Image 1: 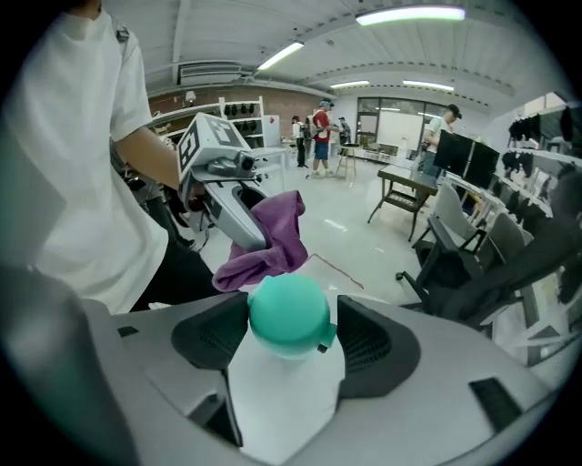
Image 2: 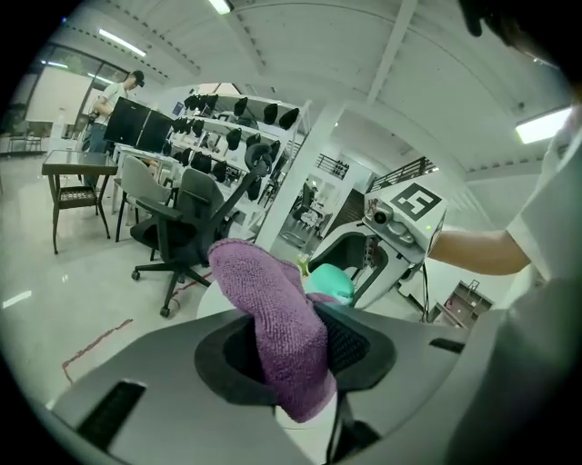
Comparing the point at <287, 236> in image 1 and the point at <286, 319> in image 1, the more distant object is the point at <287, 236> in image 1.
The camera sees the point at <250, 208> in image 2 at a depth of 1456 millimeters.
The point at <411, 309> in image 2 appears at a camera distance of 1923 millimeters.
